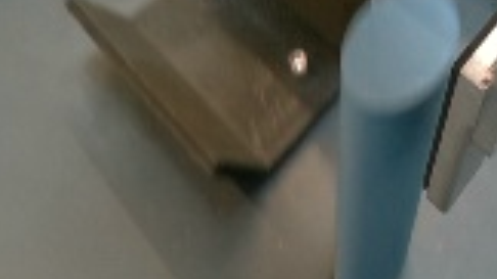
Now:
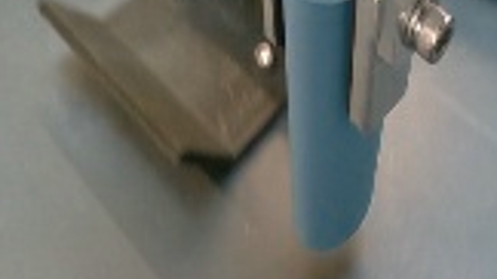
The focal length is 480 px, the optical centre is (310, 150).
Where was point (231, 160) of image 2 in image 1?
[265, 173]
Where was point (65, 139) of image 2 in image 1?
[91, 142]
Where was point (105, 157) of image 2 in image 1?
[132, 163]
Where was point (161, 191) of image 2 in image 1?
[190, 201]
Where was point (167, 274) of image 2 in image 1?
out of view
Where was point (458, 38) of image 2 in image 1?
out of view
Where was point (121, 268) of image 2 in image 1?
out of view
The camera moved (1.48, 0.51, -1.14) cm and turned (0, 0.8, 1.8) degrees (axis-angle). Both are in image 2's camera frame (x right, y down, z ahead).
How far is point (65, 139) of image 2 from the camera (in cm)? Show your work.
Same point in image 1: (91, 142)
Lens distortion: small
Without the rotation = (91, 142) rotated by (0, -0.8, -1.8) degrees = (83, 149)
Shift in x = 83 − 65 = 18 px
Pixels from centre = 83 − 310 = -227 px
Depth = (focal length × move right − pixels from centre × move ahead) / shift = (480 × 1.48 − (-227) × (-1.14)) / 18 = (710.4 − 258.78) / 18 = 451.62 / 18 = 25.1 cm
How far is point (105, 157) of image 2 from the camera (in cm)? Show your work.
Same point in image 1: (132, 163)
Lens distortion: small
Without the rotation = (132, 163) rotated by (0, -0.8, -1.8) degrees = (125, 169)
Shift in x = 125 − 105 = 20 px
Pixels from centre = 125 − 310 = -185 px
Depth = (focal length × move right − pixels from centre × move ahead) / shift = (480 × 1.48 − (-185) × (-1.14)) / 20 = (710.4 − 210.9) / 20 = 499.5 / 20 = 25.0 cm
